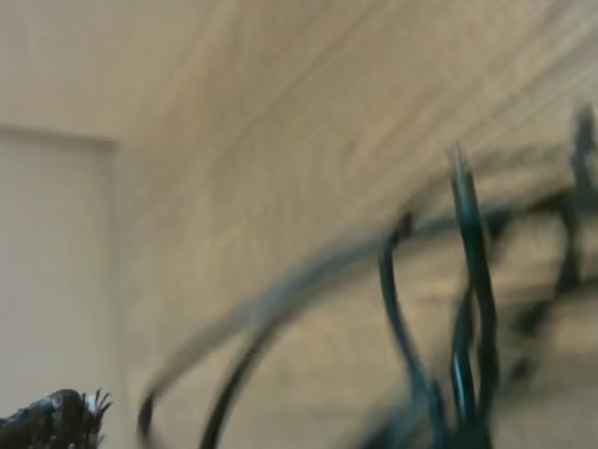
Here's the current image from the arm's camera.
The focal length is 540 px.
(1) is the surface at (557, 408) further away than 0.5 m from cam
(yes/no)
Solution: no
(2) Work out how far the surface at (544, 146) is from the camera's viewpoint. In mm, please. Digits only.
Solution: 268
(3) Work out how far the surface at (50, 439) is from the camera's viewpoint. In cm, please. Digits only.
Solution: 8.8
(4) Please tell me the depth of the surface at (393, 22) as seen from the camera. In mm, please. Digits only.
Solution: 368
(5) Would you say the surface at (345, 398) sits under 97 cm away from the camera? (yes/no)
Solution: yes
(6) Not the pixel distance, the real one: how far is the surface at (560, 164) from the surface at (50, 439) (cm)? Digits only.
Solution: 25.1
